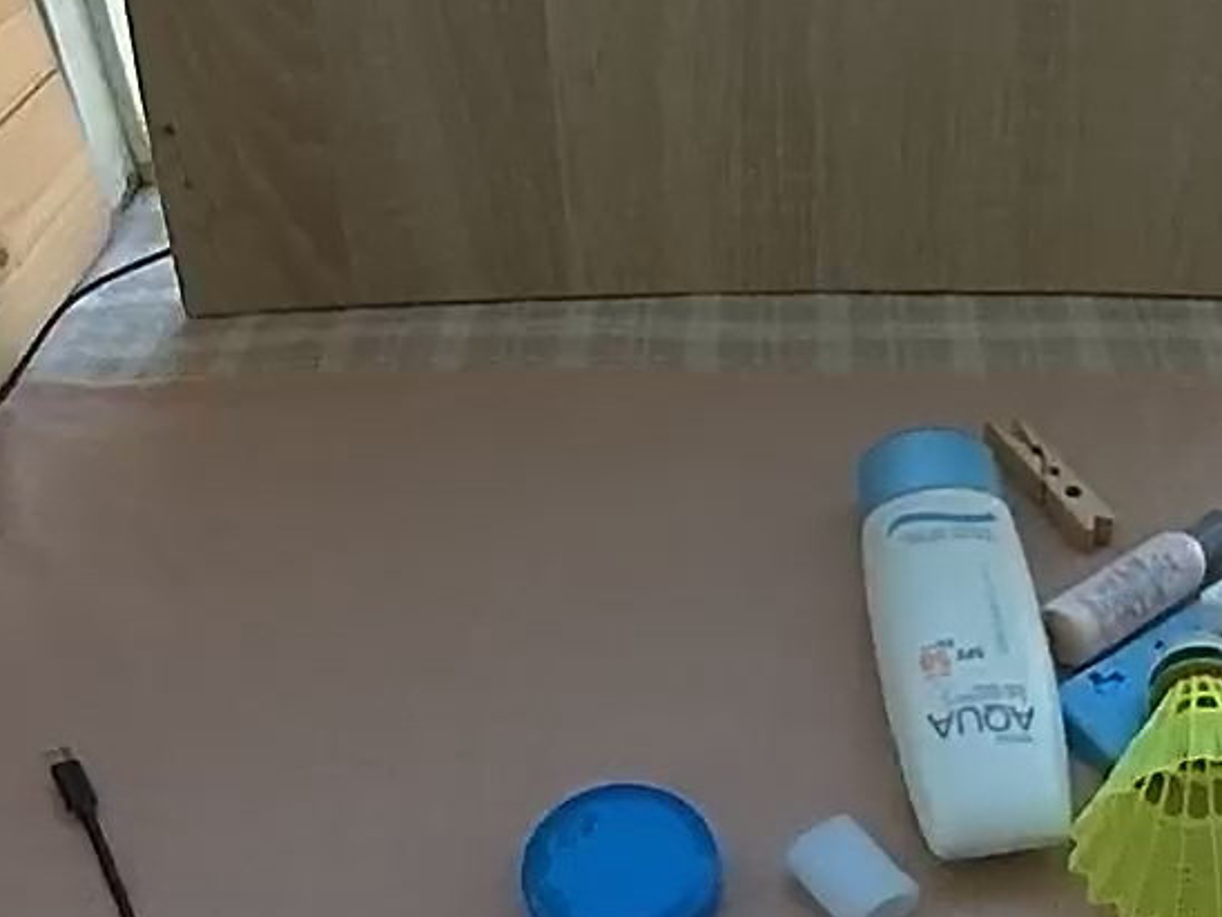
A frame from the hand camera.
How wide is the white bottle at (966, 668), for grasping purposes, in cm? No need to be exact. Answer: Probably around 5 cm.
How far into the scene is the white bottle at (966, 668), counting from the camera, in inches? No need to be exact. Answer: It's 14 in away.
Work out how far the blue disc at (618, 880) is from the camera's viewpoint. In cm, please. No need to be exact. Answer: It's 33 cm away.
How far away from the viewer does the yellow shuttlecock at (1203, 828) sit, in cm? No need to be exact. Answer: 31 cm, roughly.
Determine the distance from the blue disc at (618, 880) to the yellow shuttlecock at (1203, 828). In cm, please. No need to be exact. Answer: The distance is about 14 cm.
